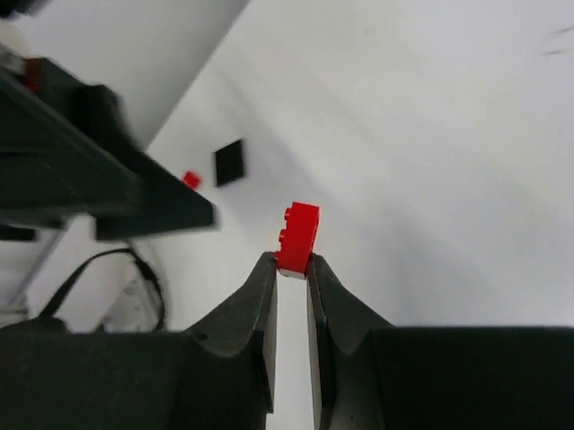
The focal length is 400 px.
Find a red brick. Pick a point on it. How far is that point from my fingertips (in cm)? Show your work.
Where the fingertips would meet: at (292, 262), depth ≈ 14.9 cm
Red brick: at (299, 237), depth ≈ 13.4 cm
Ahead = object depth − fingertip depth = 13.4 − 14.9 = -1.5 cm
Right of the fingertips ≈ 0.3 cm
Down from the fingertips ≈ -1.0 cm
Straight-line distance = √(ahead² + right² + down²) = √((-1.5)² + 0.3² + (-1.0)²) = 1.8 cm
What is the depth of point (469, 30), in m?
0.33
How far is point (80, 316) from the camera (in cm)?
56.8
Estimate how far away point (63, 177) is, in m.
0.13
